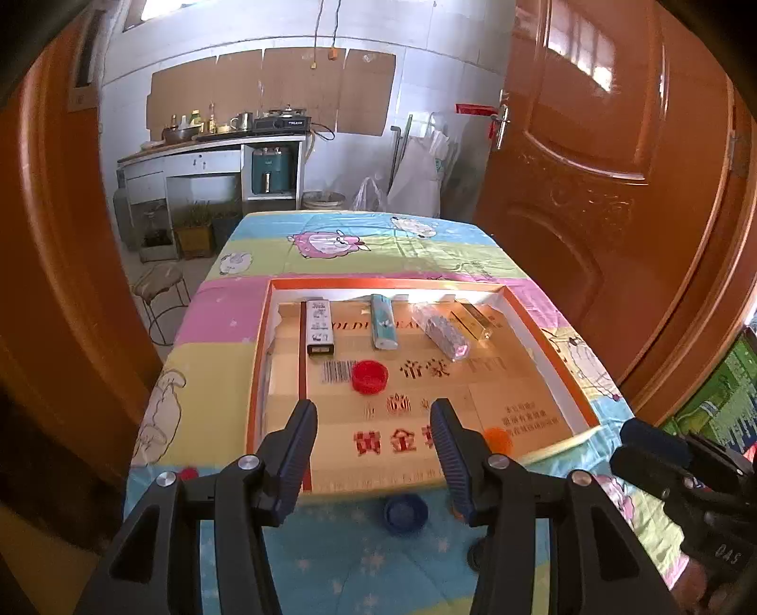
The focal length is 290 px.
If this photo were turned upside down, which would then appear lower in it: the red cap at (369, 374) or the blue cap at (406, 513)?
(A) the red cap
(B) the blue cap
A
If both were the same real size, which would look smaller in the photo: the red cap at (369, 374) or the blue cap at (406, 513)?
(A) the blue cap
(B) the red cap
B
